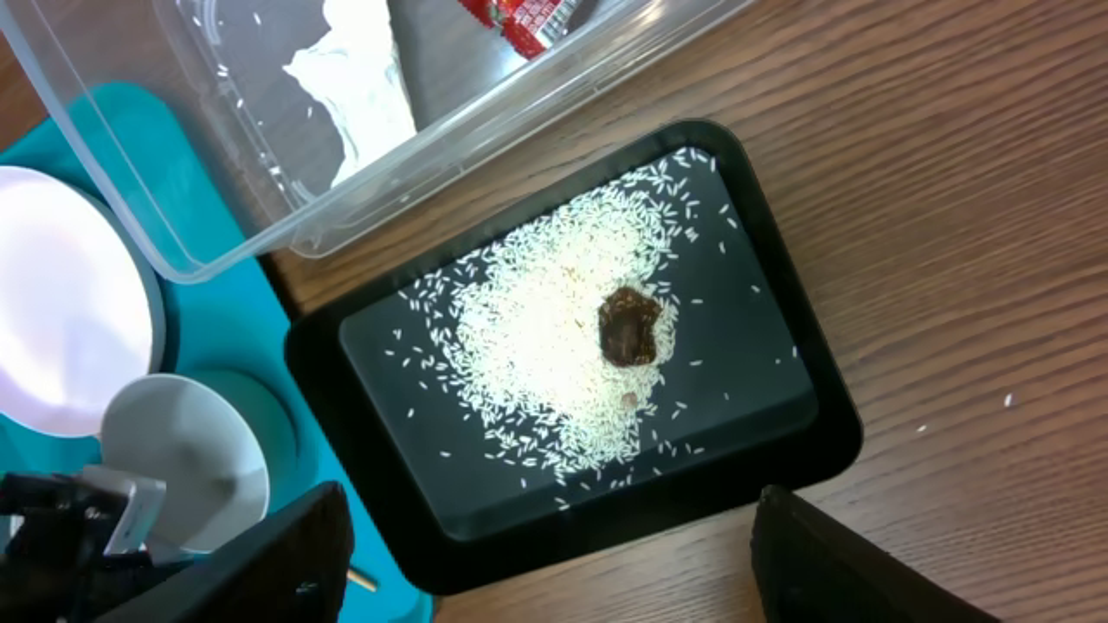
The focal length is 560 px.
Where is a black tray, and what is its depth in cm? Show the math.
Position in the image: (781, 433)
Opposite edges: (348, 473), (798, 280)
Span in the image = sqrt((798 - 348)**2 + (473 - 280)**2) = 490 px
Physical span ~ 28.1 cm
Depth = focal length * physical span / span in the image = 560 * 28.1 / 490 = 32.1 cm
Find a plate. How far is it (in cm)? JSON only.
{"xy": [54, 310], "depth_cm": 40.0}
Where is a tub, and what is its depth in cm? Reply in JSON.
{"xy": [258, 208], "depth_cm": 34.3}
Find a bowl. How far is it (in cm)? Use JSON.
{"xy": [180, 459], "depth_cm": 38.3}
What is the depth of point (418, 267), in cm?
33.7
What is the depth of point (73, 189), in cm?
36.0
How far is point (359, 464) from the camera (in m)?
0.345
